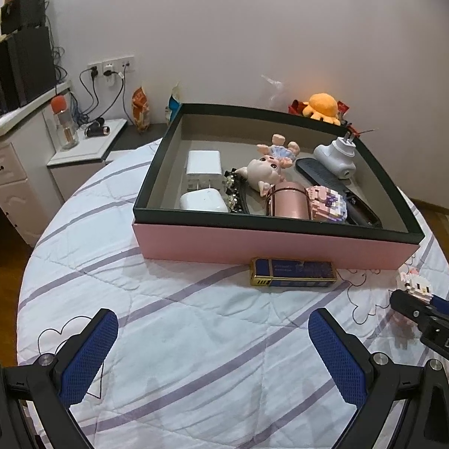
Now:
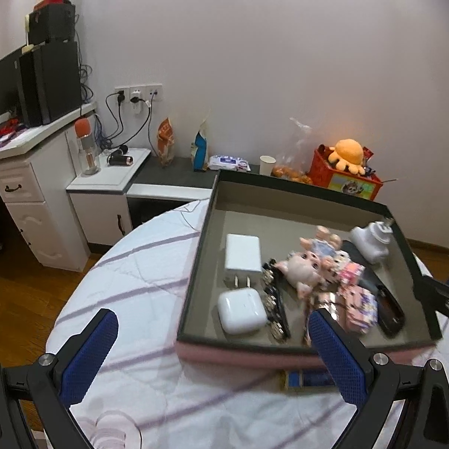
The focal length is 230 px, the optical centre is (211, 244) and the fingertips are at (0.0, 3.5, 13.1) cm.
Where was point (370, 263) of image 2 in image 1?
[338, 178]
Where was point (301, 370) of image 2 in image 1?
[270, 259]
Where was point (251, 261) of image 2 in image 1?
[212, 167]
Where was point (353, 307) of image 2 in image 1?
[318, 200]
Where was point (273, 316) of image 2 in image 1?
[234, 210]
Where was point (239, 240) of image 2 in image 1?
[201, 153]
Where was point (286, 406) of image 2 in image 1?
[259, 301]
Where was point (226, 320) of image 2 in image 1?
[187, 208]
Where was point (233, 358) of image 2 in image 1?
[195, 243]
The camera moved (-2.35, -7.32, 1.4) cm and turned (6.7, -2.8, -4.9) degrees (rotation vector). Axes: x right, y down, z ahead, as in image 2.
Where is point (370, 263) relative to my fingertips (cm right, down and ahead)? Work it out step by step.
In image 1: (338, 178)
Lens distortion: too large to triangulate
Estimated depth ≈ 26.9 cm
Right of the camera ≈ 22.6 cm
Down from the camera ≈ 2.8 cm
From the fingertips = (right, down, depth) − fingertips = (22.6, 2.8, 26.9) − (0.0, 3.5, 13.1) = (22.6, -0.7, 13.8) cm
Between the fingers? no
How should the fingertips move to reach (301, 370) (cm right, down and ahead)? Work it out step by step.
In image 1: (270, 259)
Lens distortion: too large to triangulate
Estimated depth ≈ 17.2 cm
Right of the camera ≈ 8.1 cm
Down from the camera ≈ 11.3 cm
From the fingertips = (right, down, depth) − fingertips = (8.1, 11.3, 17.2) − (0.0, 3.5, 13.1) = (8.1, 7.8, 4.1) cm
Between the fingers? no
